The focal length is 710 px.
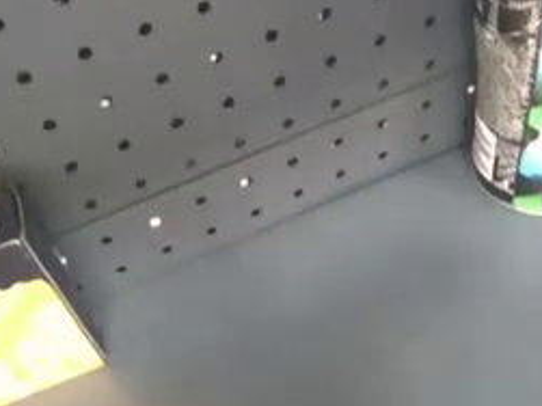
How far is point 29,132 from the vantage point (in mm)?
281

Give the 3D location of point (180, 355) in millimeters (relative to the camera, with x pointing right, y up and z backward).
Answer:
(-44, -73, -338)

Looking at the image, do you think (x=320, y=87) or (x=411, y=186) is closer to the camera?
(x=320, y=87)

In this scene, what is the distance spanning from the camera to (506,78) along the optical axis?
306mm

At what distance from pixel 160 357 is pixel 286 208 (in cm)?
10.0

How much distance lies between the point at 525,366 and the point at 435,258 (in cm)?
6.6

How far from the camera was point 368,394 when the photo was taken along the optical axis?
0.318 m

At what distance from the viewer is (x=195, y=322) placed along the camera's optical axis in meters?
0.348

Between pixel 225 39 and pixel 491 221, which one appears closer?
pixel 225 39

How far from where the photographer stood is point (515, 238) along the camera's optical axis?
36.0 centimetres

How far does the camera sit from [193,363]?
0.335m

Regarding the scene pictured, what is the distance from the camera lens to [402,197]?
0.382m

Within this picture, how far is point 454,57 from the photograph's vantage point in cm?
34.7

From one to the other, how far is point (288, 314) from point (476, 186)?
12.0 centimetres

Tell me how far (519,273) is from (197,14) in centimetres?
19.5

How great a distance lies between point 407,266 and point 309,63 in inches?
4.41

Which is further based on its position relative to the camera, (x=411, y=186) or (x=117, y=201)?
(x=411, y=186)

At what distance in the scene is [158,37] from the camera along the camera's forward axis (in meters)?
0.275

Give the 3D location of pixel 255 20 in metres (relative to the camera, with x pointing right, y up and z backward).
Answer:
(-0.007, 0.073, -0.289)

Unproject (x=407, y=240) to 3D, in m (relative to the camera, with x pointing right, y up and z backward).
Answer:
(0.067, -0.019, -0.365)

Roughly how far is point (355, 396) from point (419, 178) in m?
0.127
